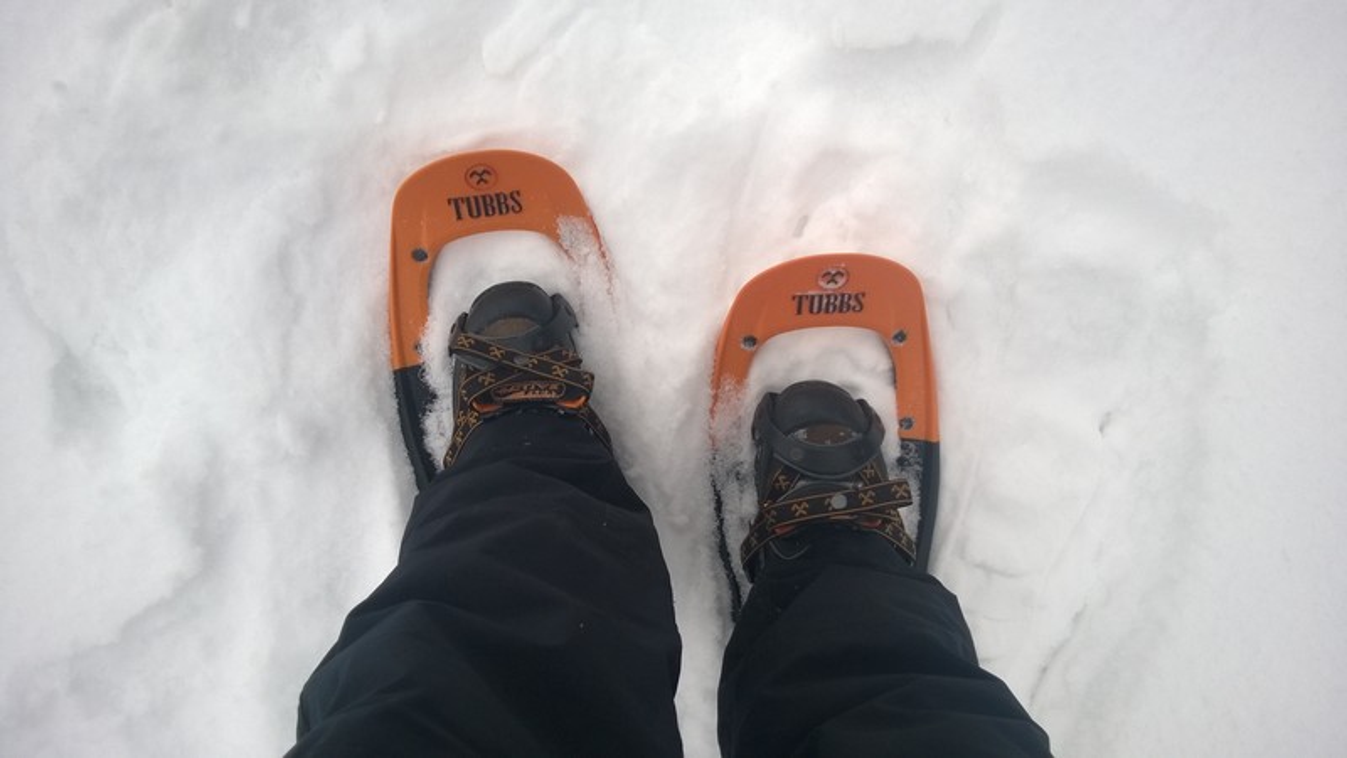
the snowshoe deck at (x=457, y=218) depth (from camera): 83.6 centimetres.
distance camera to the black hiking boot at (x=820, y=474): 80.3 centimetres.
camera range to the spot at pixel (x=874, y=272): 81.4 centimetres.
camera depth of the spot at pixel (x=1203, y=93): 78.7 centimetres.
